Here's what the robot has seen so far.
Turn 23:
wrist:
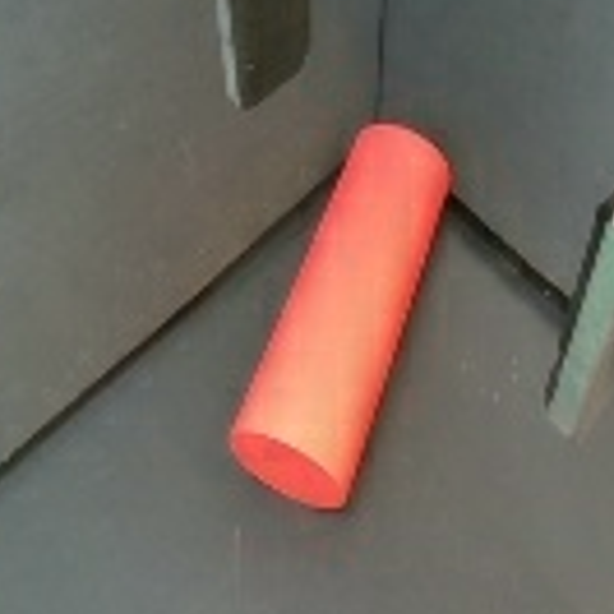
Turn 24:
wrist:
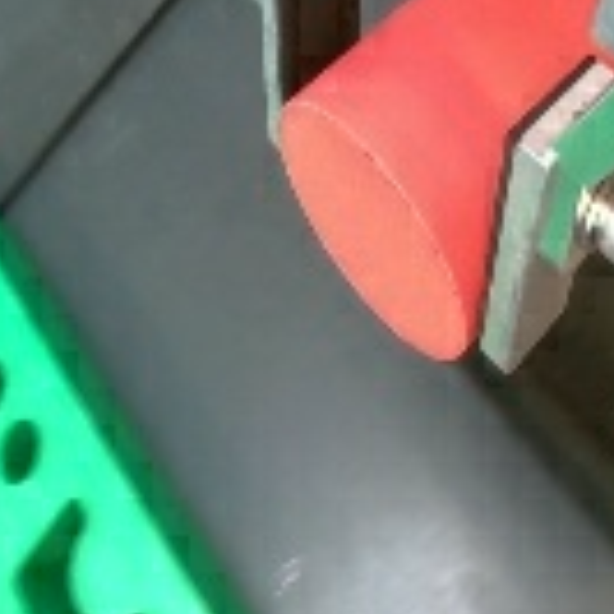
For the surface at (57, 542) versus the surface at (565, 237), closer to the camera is the surface at (565, 237).
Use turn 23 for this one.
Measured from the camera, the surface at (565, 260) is 0.349 metres away.
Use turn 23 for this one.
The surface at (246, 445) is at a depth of 0.301 metres.
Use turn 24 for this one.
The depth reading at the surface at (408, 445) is 0.313 metres.
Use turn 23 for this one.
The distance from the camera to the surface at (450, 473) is 0.315 metres.
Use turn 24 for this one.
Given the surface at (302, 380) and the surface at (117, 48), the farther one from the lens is the surface at (117, 48).
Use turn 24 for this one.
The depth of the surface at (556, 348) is 0.298 metres.
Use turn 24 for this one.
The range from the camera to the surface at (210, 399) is 0.349 metres.
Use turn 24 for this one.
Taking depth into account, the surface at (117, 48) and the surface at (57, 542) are 0.212 metres apart.
